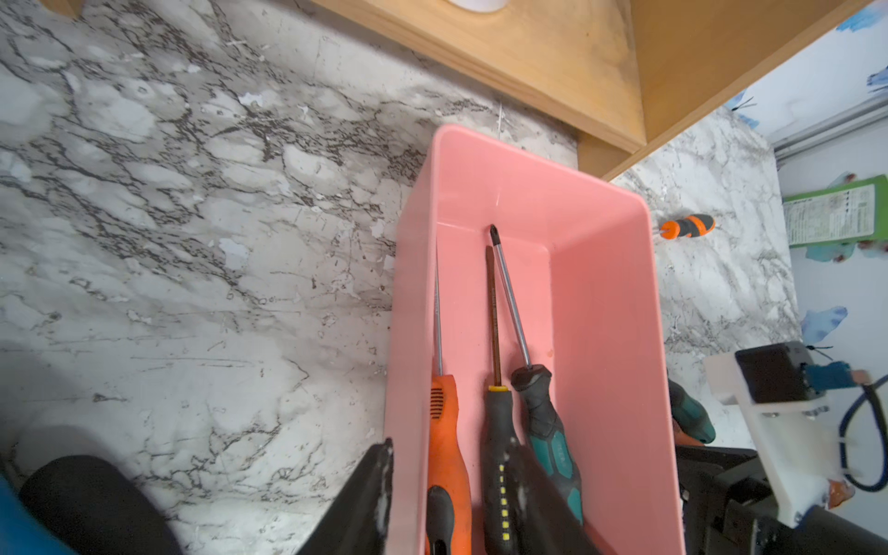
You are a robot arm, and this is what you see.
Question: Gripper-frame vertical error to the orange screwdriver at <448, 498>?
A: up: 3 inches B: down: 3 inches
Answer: B

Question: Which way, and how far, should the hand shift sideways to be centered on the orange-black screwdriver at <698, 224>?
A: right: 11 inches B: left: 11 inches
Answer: A

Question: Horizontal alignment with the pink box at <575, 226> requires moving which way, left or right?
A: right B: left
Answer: A

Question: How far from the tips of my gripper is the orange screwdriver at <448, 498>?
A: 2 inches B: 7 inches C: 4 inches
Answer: C

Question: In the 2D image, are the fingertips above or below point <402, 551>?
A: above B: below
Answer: A

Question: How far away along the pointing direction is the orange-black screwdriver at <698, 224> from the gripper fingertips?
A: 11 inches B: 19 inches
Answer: A

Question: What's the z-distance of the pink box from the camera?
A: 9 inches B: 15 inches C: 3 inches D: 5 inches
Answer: A

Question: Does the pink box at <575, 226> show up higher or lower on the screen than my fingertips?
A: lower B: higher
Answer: B

